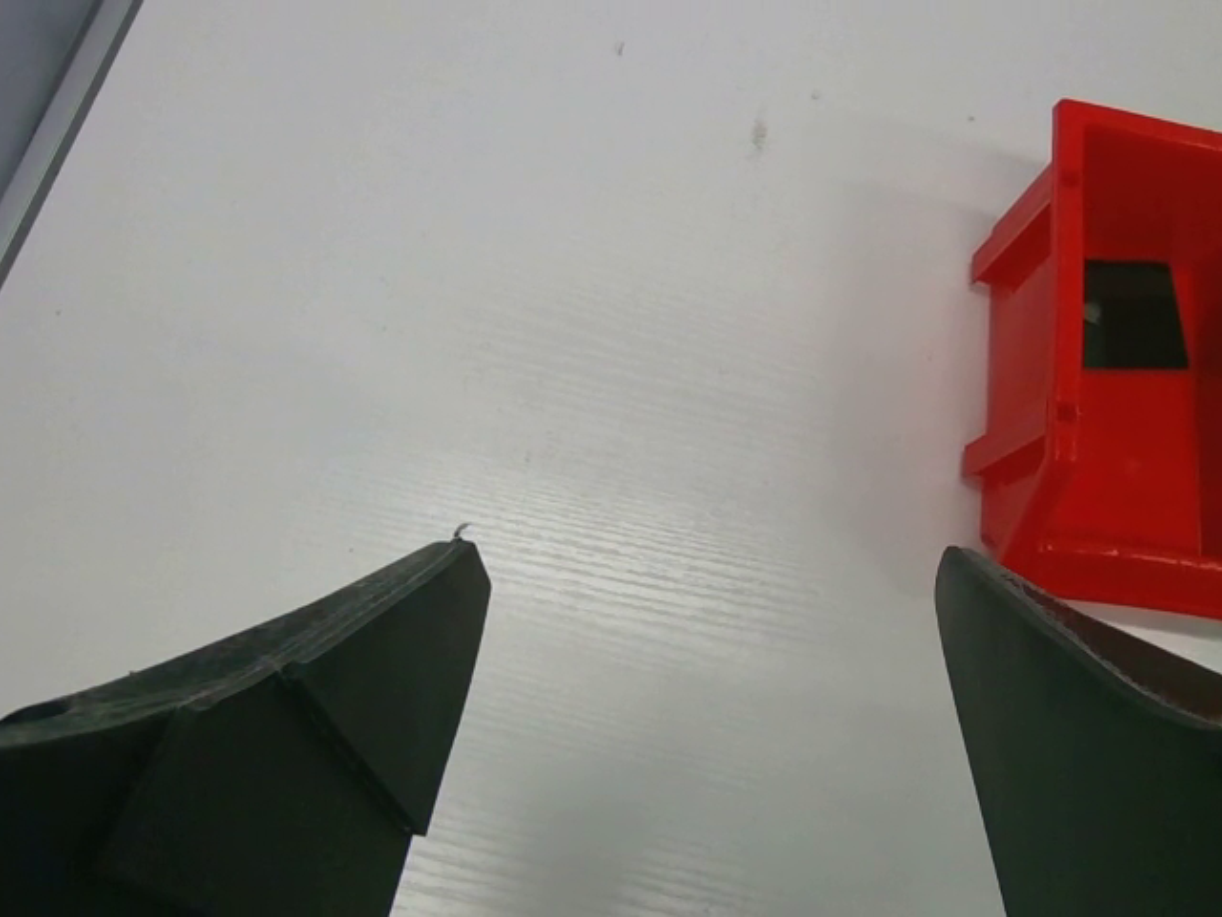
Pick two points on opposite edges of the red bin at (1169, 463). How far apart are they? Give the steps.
Real span ≈ 18.1 cm
Edges: (1165, 608), (1184, 127)
Span in pixels = √((1184 - 1165)² + (608 - 127)²) = 481 px
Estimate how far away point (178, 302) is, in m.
0.319
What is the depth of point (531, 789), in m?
0.294
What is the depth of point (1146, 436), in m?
0.360
